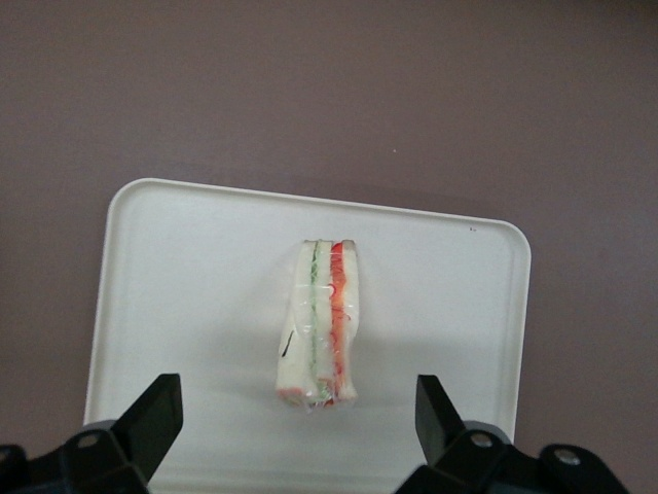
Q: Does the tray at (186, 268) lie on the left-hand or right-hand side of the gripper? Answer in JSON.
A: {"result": "left"}
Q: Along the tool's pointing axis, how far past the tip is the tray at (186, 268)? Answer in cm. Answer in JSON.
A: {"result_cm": 18.7}
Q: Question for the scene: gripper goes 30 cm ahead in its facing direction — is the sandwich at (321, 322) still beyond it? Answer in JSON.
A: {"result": false}
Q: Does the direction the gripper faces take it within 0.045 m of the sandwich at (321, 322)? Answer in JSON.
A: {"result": true}
